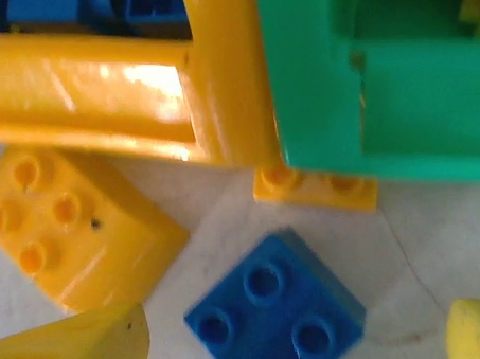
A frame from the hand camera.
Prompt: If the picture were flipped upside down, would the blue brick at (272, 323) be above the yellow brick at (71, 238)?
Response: yes

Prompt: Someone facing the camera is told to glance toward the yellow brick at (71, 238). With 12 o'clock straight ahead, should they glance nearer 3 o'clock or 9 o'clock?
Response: 3 o'clock

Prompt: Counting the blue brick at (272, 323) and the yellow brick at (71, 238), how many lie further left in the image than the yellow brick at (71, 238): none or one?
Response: none

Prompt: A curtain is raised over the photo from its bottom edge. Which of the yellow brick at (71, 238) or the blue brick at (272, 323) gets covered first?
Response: the blue brick

